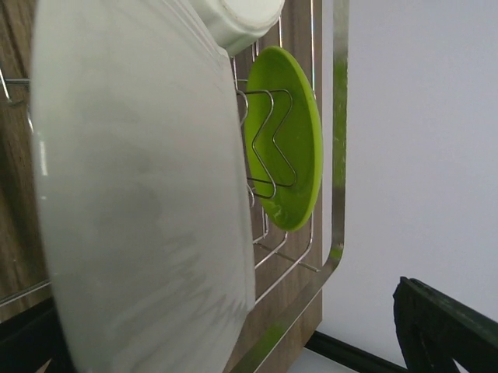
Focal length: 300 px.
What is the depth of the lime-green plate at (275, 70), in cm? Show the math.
True size ≈ 14.0 cm
Edges: (277, 48), (289, 230)
Size in pixels = √((289 - 277)² + (230 - 48)²) = 182 px
Depth = focal length × true size / size in pixels = 300 × 14.0 / 182 = 23.1 cm
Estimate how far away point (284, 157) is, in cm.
25.0
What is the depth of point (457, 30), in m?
0.384
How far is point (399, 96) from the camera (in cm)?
44.1
